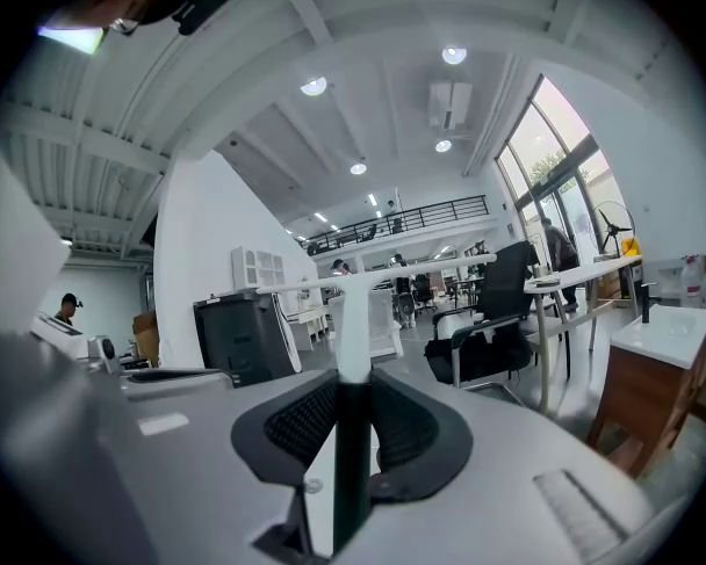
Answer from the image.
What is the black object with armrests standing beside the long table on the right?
An office chair
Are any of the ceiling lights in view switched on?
Yes, several are
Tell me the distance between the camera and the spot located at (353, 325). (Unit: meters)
Close to 0.12 metres.
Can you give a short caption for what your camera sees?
Fisheye view of a bright, high-ceilinged workspace
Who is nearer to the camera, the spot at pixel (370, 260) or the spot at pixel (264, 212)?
The spot at pixel (264, 212) sits closer.
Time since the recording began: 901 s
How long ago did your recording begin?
901 seconds ago
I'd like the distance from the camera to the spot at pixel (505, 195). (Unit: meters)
3.55 metres, roughly.
